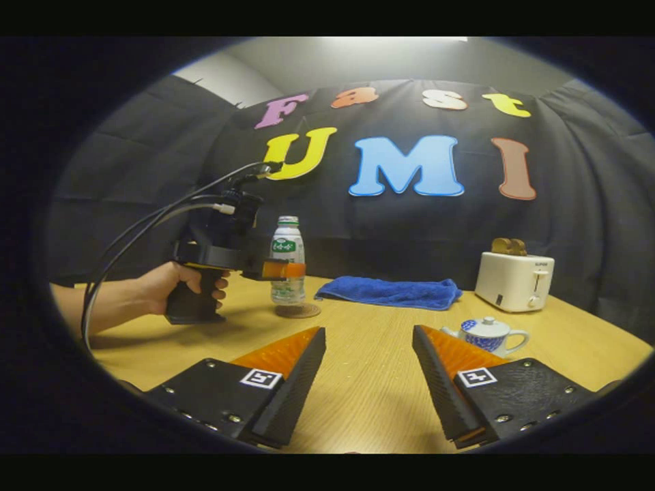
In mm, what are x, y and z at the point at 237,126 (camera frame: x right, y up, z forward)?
(-474, 700, 932)

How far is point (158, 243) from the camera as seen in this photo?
2.848 feet

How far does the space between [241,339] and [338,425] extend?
0.697 feet

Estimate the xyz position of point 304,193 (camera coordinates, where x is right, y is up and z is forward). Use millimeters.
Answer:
(-82, 210, 770)

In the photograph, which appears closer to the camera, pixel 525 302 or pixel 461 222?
pixel 525 302

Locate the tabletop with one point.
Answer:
(368, 354)

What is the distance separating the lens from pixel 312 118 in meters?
0.810

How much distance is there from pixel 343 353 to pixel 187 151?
1.239 meters

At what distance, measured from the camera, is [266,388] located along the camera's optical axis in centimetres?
6.5

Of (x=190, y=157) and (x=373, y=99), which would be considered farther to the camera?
(x=190, y=157)

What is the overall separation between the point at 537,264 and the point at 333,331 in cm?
43.6

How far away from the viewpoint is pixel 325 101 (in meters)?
0.818

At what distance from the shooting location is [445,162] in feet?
1.932

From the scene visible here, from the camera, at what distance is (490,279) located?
1.527ft

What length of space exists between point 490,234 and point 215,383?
731 millimetres

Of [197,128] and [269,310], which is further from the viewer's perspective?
[197,128]

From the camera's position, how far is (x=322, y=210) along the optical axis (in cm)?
74.7

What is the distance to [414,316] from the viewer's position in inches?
15.62
